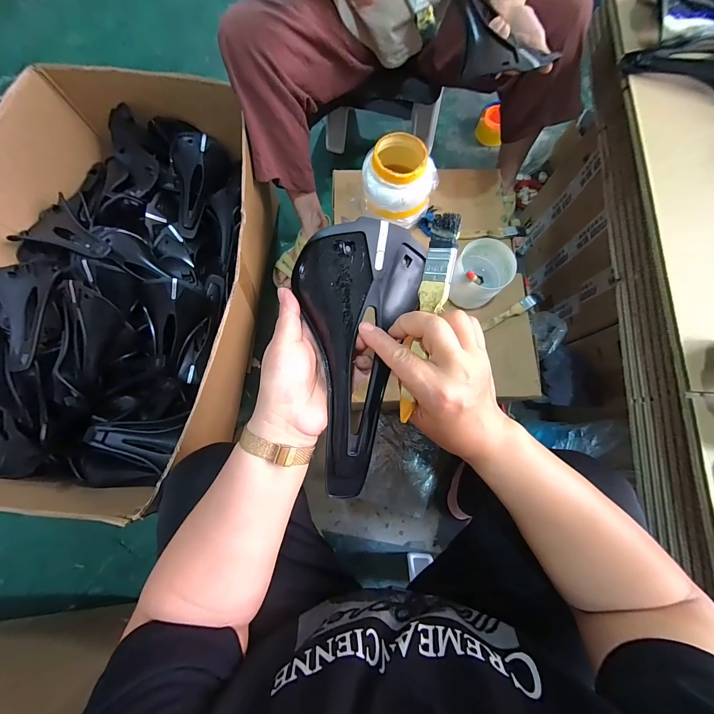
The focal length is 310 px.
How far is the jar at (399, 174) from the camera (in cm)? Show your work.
Endpoints: (404, 132), (404, 227)
True size ≈ 17.7 cm
Size in pixels = 227 − 132 = 95 px
Distance from the camera = focal length × true size ÷ size in pixels = 310 × 17.7 ÷ 95 = 57.8 cm
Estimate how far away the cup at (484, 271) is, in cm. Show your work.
Endpoints: (479, 238), (479, 308)
True size ≈ 12.6 cm
Size in pixels = 308 − 238 = 70 px
Distance from the camera = focal length × true size ÷ size in pixels = 310 × 12.6 ÷ 70 = 55.8 cm
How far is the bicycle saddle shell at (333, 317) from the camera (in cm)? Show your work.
Endpoints: (409, 232), (328, 494)
True size ≈ 24.1 cm
Size in pixels = √((409 − 328)² + (494 − 232)²) = 274 px
Distance from the camera = focal length × true size ÷ size in pixels = 310 × 24.1 ÷ 274 = 27.3 cm
